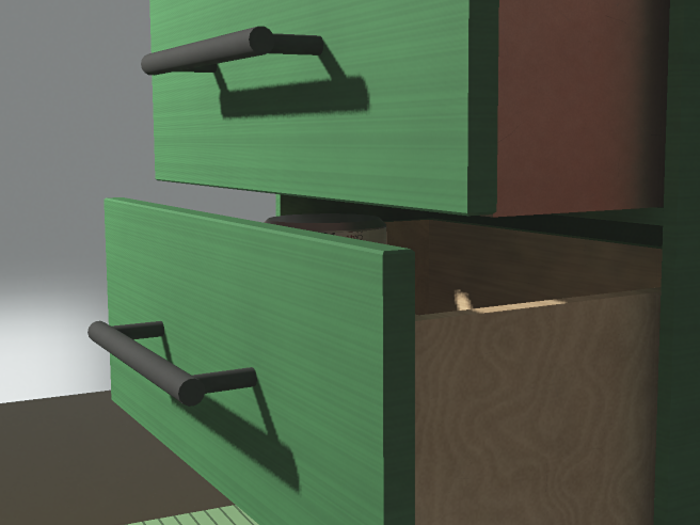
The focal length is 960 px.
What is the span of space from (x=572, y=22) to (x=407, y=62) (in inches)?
2.26

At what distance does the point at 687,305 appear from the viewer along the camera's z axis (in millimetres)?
352

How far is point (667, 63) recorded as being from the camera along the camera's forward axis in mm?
350

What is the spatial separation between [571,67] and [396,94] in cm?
6.1

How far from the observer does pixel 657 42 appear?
346 millimetres

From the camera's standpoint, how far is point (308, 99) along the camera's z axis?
401 mm

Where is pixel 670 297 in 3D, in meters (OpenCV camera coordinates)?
(0.116, 0.013, 0.350)

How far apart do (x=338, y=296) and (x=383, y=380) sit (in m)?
0.036

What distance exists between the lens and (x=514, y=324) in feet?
1.075

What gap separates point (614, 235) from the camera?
0.679 metres

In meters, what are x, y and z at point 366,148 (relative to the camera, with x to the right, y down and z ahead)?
(0.006, -0.043, 0.363)

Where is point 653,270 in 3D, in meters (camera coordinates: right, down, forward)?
(0.157, 0.004, 0.500)

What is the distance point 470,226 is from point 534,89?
31.7 centimetres

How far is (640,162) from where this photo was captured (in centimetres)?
34.9

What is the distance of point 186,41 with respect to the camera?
0.522 m

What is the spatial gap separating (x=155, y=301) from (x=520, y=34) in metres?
0.259

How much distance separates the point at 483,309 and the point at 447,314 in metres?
0.015

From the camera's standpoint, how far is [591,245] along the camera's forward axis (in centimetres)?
53.8
